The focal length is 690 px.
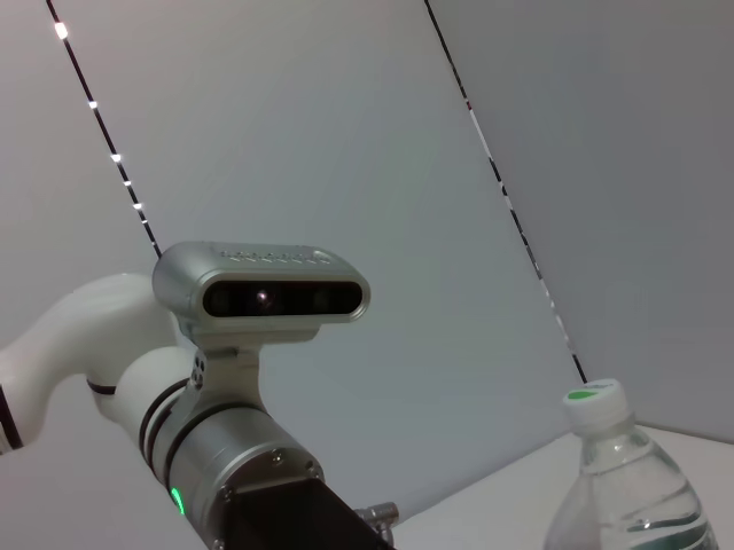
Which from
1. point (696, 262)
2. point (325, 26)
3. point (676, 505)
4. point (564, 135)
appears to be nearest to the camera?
point (676, 505)

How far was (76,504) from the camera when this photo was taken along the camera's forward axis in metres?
0.71

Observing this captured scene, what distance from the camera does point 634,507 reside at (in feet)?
1.15

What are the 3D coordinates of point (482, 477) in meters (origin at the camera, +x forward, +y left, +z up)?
(0.815, -0.125, -0.235)

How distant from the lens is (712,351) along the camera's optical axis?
61.9 cm

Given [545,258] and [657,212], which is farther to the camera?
[545,258]

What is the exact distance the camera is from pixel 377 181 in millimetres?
791

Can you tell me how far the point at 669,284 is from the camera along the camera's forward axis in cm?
63.6

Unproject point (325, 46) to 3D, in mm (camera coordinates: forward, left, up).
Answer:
(772, 55, 255)

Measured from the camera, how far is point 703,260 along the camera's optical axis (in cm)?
58.2

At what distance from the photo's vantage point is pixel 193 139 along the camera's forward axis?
2.421 ft

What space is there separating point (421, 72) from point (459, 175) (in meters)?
0.13

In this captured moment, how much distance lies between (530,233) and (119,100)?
476mm

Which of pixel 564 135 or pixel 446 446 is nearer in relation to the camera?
pixel 564 135

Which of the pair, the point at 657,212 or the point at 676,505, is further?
the point at 657,212

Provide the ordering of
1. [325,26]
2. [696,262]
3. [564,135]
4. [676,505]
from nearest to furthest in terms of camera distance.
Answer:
[676,505] → [696,262] → [564,135] → [325,26]

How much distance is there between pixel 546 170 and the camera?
0.74 metres

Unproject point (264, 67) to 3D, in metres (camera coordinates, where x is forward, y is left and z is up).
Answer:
(0.755, 0.119, 0.227)

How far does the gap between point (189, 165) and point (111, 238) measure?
110mm

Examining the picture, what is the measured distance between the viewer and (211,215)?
2.440 feet

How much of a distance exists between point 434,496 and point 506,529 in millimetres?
156

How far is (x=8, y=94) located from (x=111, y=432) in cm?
35.2

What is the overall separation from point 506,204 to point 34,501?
0.60 metres
